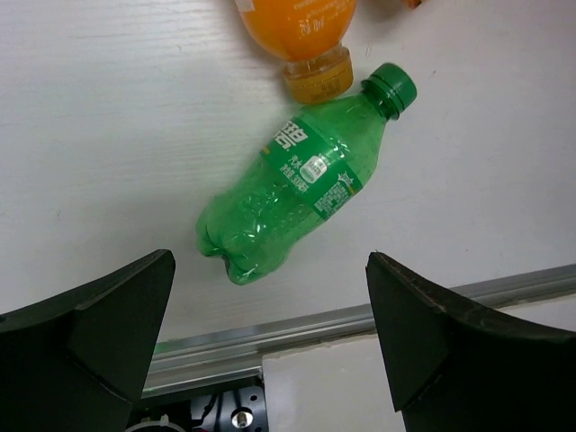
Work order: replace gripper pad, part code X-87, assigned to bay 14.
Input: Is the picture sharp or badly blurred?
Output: Fairly sharp, slightly soft
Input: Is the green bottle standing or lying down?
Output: The green bottle is lying on its side.
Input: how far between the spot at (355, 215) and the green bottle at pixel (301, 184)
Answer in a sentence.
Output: It comes to 9.5cm.
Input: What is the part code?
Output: The part code is X-87.
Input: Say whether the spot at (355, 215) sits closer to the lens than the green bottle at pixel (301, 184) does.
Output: no
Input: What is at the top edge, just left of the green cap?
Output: It is an orange bottle, partly cut off by the edge of the picture.
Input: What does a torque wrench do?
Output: It tightens a bolt or nut to a set torque.
